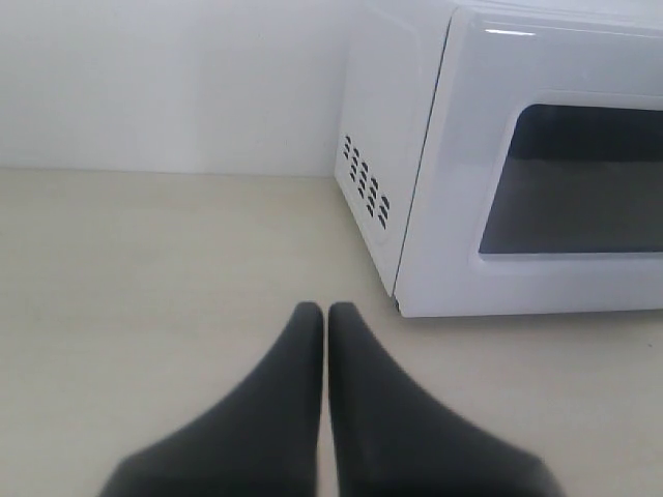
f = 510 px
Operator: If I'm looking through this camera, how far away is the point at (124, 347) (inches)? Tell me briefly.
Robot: The camera is separated from the point at (124, 347) by 14.9 in.
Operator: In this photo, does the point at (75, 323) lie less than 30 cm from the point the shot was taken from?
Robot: no
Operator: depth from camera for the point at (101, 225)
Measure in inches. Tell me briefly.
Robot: Along the camera's viewing axis, the point at (101, 225) is 20.5 in out.
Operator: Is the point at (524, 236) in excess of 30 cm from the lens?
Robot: yes
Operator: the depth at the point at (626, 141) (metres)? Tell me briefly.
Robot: The distance from the camera to the point at (626, 141) is 0.371 m.
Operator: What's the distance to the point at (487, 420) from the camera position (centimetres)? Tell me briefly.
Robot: The point at (487, 420) has a depth from the camera of 35.2 cm.
